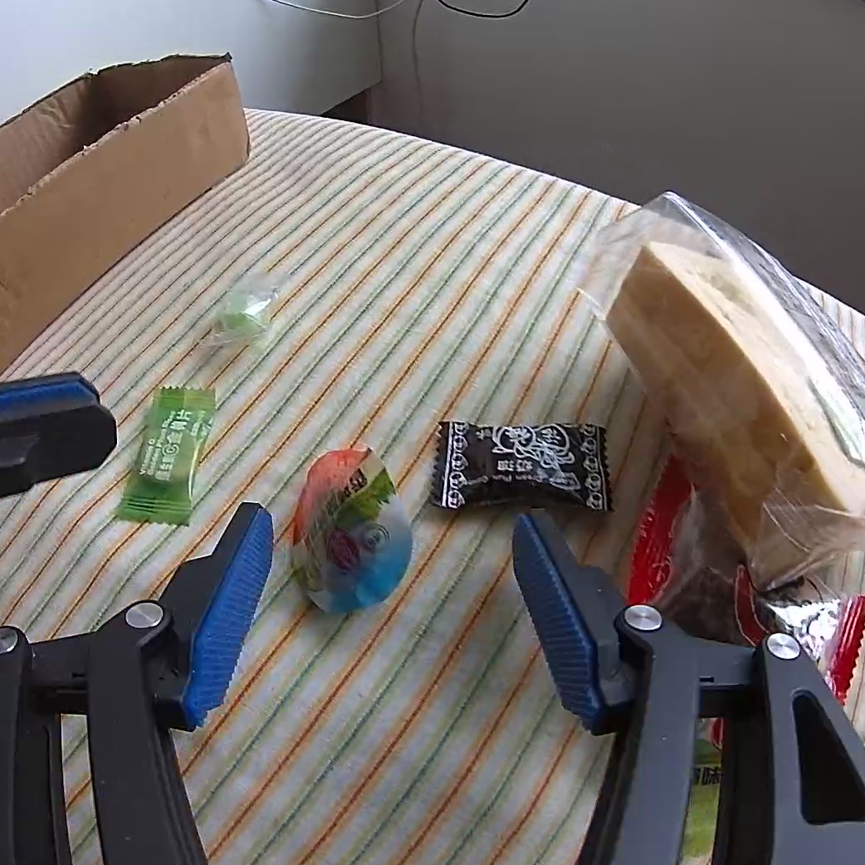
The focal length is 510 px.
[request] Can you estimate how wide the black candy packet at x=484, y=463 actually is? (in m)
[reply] About 0.022 m, judging by the image.
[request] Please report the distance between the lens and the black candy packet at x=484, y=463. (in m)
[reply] Maybe 0.139 m.
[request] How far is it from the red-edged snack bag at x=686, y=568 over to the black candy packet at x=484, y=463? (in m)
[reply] Approximately 0.062 m.
